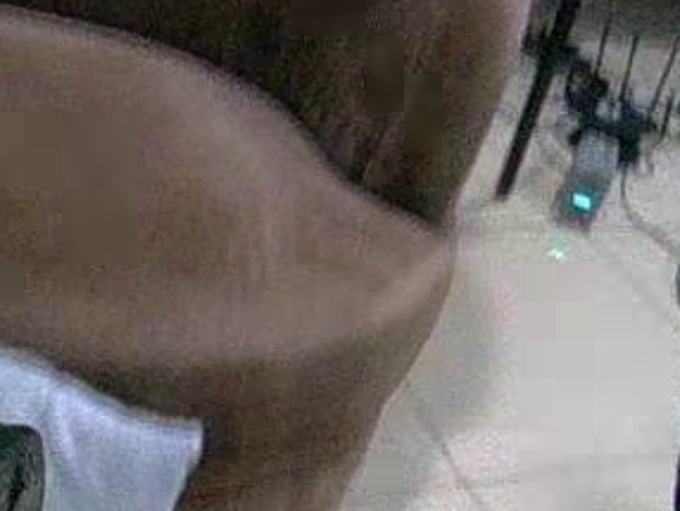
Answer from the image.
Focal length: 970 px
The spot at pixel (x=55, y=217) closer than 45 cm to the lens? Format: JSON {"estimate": false}
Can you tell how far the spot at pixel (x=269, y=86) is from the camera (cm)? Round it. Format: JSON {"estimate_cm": 108}
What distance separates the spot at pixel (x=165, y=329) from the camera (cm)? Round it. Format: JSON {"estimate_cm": 72}
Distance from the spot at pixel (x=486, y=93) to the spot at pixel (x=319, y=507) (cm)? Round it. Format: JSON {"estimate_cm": 44}
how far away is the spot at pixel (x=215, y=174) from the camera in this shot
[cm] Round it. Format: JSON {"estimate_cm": 85}
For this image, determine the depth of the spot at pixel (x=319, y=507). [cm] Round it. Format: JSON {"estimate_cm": 100}
